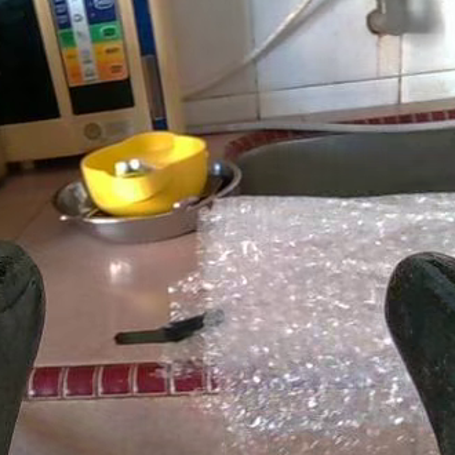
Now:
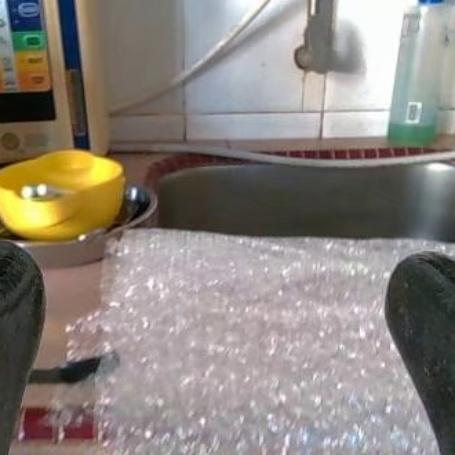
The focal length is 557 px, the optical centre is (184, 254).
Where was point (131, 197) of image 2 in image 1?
[215, 172]
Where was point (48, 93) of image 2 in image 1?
[126, 80]
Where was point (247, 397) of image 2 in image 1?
[352, 342]
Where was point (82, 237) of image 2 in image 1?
[175, 207]
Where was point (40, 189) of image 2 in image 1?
[133, 164]
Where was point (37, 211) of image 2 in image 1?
[129, 188]
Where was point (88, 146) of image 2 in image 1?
[167, 128]
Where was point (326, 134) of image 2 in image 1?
[405, 99]
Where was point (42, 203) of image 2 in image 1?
[133, 179]
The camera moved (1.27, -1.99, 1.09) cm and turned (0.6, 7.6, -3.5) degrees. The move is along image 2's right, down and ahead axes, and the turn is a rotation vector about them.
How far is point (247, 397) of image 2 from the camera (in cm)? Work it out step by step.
In image 1: (352, 342)
Lens distortion: small
Corrected for the turn = (352, 342) rotated by (-0.6, -7.6, 3.5) degrees = (269, 353)
Parallax in y = 353 - 397 = -44 px
Pixels from centre = 353 - 254 = 99 px
Depth = (focal length * move down - pixels from centre * move ahead) / parallax = (557 * (-1.99) - 99 * 1.09) / (-44) = (-1108.43 - 107.91) / (-44) = -1216.34 / (-44) = 27.6 cm
